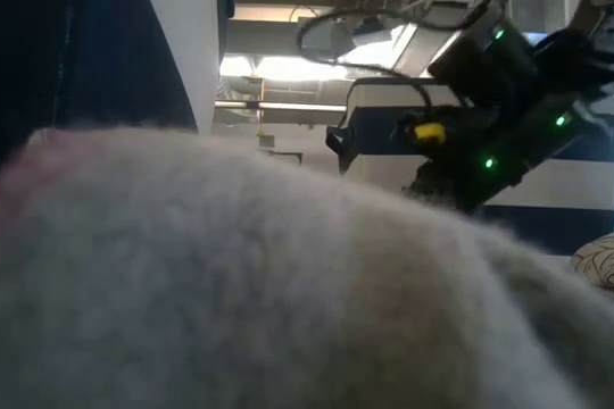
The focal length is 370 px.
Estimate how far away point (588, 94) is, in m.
0.314
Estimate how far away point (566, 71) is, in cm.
31.6
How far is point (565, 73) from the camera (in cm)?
31.8
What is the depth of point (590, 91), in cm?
31.0
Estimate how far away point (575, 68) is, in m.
0.309
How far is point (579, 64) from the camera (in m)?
0.305
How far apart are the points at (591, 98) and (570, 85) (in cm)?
2.1
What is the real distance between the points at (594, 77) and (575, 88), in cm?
1.4
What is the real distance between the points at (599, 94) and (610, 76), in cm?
1.5
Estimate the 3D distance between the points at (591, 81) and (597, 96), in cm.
1.8
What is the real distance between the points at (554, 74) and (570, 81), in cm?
1.6
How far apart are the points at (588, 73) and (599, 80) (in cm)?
1.2
